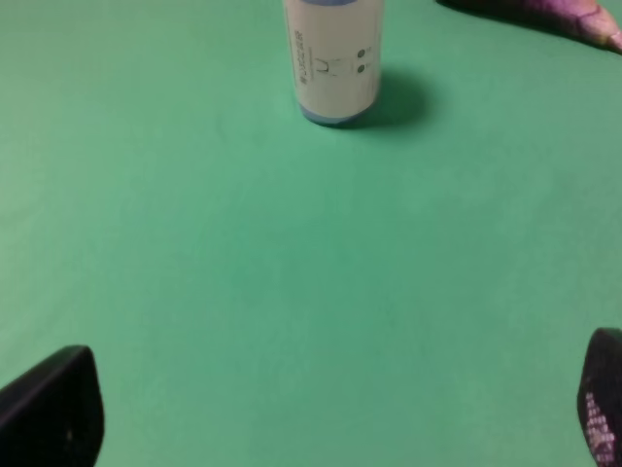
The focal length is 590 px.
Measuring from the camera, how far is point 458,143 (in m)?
0.427

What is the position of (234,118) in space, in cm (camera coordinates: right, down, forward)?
(-5.8, -8.6, 45.0)

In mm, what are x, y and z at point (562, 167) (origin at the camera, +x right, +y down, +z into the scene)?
(174, -43, 411)

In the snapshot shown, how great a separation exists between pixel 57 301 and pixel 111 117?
0.155m

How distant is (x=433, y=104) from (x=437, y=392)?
0.220 m

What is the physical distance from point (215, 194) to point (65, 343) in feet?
0.443

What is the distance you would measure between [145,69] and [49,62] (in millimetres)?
82

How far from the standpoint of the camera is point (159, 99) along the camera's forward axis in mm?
464

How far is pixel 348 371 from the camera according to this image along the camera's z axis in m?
0.341

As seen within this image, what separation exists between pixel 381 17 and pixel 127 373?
27.0 cm

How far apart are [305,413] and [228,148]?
0.202m

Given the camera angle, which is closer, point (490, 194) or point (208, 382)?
point (208, 382)

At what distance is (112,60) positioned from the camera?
48.9cm

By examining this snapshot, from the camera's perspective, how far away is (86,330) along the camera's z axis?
1.187ft

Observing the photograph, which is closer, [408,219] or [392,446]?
[392,446]

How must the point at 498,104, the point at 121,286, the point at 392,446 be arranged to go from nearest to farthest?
the point at 392,446
the point at 121,286
the point at 498,104

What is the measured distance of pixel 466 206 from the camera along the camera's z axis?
0.398 m

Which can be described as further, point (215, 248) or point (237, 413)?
point (215, 248)

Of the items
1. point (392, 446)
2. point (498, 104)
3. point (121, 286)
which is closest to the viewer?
point (392, 446)

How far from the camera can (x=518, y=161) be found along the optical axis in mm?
416

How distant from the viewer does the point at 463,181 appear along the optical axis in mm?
409

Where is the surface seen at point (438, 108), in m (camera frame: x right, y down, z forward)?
(0.096, -0.092, 0.445)

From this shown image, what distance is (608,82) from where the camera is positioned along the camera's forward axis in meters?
0.450
